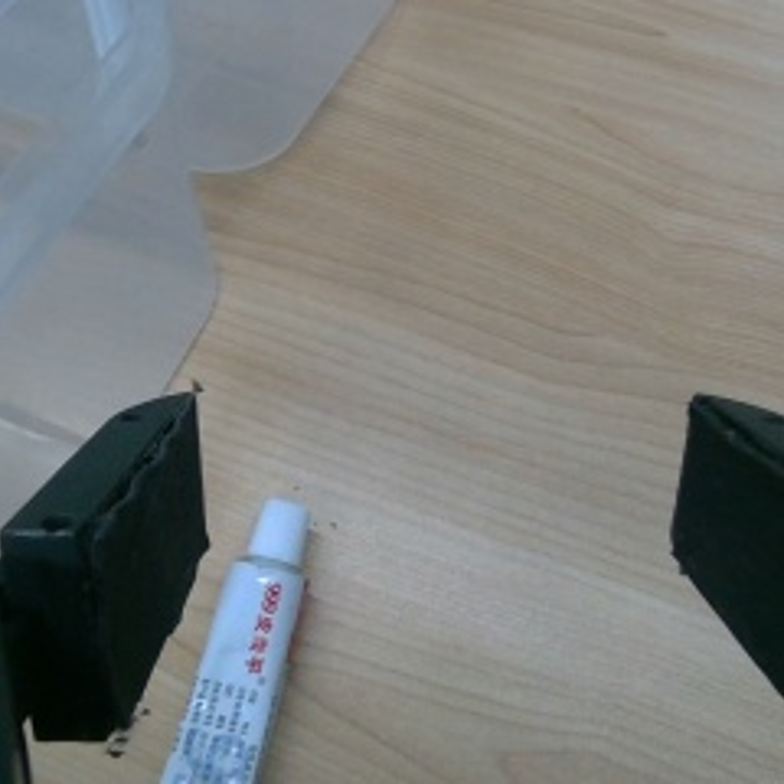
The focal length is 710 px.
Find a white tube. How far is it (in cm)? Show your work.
Pixel: (236, 694)
Opposite edges: (210, 636), (285, 660)
Apparent span = sqrt((285 - 210)**2 + (660 - 636)**2) = 79 px
Real span ~ 2.0 cm
Depth = focal length * real span / apparent span = 710 * 2.0 / 79 = 18.0 cm
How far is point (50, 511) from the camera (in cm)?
6.9
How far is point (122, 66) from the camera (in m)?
0.143
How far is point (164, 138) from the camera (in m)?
0.263
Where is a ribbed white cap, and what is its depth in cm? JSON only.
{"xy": [285, 517], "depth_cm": 19.6}
